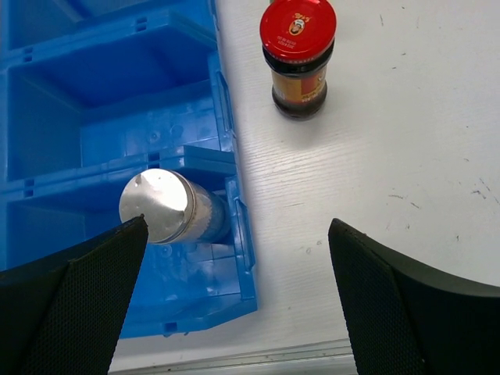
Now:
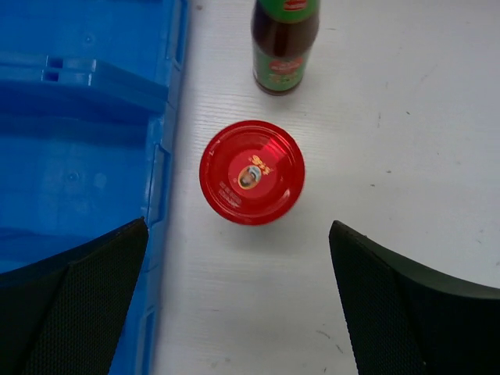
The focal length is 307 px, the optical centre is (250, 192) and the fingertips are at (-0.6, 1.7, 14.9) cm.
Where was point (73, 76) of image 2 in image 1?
[155, 23]
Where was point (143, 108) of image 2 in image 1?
[203, 45]
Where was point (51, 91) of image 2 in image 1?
[138, 45]
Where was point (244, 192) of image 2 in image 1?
[295, 37]
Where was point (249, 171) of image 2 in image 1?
[295, 23]
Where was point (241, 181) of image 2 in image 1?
[291, 31]
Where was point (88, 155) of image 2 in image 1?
[163, 116]
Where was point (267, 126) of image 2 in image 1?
out of view
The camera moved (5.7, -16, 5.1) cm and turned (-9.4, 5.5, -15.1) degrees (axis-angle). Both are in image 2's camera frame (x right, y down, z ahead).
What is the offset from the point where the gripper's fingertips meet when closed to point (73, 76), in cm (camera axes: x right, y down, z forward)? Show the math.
Same point in image 1: (155, 23)
Lens distortion: small
Corrected for the turn = (155, 23) rotated by (9.4, -5.5, 15.1) degrees = (171, -83)
Shift in y = -83 - 76 = -159 px
Pixels from centre = -83 - 192 = -275 px
Depth = (focal length × move down - pixels from centre × move ahead) / shift = (307 × (-16) - (-275) × 5.1) / (-159) = (-4912 - (-1402.5)) / (-159) = -3509.5 / (-159) = 22.1 cm
Right of the camera ≈ -12.9 cm
Down from the camera ≈ -8.5 cm
Offset = (right, down, depth) - fingertips = (-12.9, -8.5, 22.1) - (-0.6, 1.7, 14.9) = (-12.3, -10.2, 7.2) cm
Between the fingers? no
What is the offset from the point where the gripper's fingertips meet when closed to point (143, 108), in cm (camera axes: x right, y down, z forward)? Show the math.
Same point in image 1: (203, 45)
Lens distortion: small
Corrected for the turn = (203, 45) rotated by (9.4, -5.5, 15.1) degrees = (218, -38)
Shift in y = -38 - 108 = -146 px
Pixels from centre = -38 - 192 = -230 px
Depth = (focal length × move down - pixels from centre × move ahead) / shift = (307 × (-16) - (-230) × 5.1) / (-146) = (-4912 - (-1173)) / (-146) = -3739 / (-146) = 25.6 cm
Right of the camera = (x - centre x) × depth / focal length = (143 - 250) × 25.6 / 307 = -8.9 cm
Down from the camera = (y - centre y) × depth / focal length = (108 - 192) × 25.6 / 307 = -7.0 cm
Offset = (right, down, depth) - fingertips = (-8.9, -7.0, 25.6) - (-0.6, 1.7, 14.9) = (-8.3, -8.7, 10.7) cm
Between the fingers? no
